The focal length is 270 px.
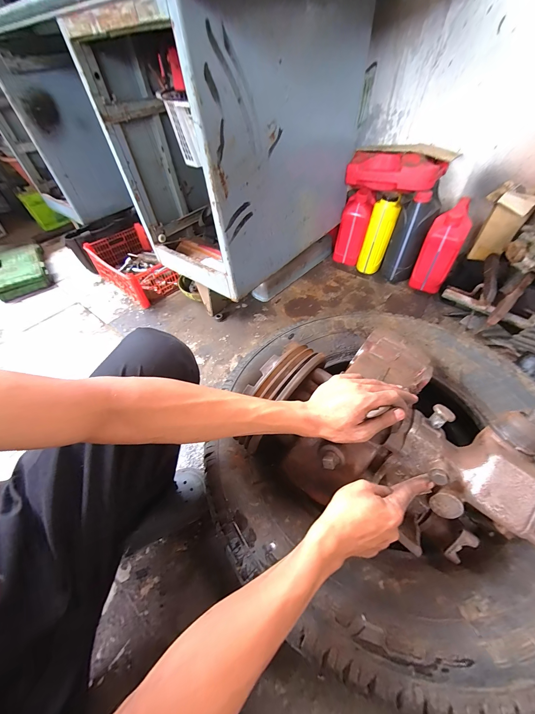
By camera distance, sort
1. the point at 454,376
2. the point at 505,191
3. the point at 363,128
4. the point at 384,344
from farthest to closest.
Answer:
the point at 363,128, the point at 505,191, the point at 454,376, the point at 384,344

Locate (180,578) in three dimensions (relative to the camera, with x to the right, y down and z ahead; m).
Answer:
(-0.170, 0.435, 0.521)

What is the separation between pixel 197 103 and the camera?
464 mm

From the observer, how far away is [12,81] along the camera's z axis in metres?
0.930

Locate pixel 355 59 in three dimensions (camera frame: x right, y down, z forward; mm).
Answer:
(234, -791, 705)

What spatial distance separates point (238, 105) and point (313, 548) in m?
0.752

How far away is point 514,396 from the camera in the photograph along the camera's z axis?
0.537 m

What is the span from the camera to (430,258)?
36.84 inches

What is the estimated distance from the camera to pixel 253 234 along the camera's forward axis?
2.328ft

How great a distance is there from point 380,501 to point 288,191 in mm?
767

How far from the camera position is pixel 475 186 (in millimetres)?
883

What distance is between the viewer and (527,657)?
0.308 metres

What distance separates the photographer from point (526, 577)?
0.361 metres

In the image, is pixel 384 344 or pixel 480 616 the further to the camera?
pixel 384 344

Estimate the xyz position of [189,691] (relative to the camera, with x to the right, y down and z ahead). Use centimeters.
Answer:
(-6.9, 29.5, 23.4)

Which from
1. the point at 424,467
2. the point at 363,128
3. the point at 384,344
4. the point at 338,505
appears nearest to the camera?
the point at 338,505

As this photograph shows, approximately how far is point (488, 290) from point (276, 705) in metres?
1.053

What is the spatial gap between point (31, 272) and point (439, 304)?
1685mm

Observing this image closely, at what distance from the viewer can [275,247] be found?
2.652ft

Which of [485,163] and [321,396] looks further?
[485,163]

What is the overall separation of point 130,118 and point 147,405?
0.861 metres

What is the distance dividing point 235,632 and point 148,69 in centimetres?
115.6

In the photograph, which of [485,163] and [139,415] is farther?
[485,163]
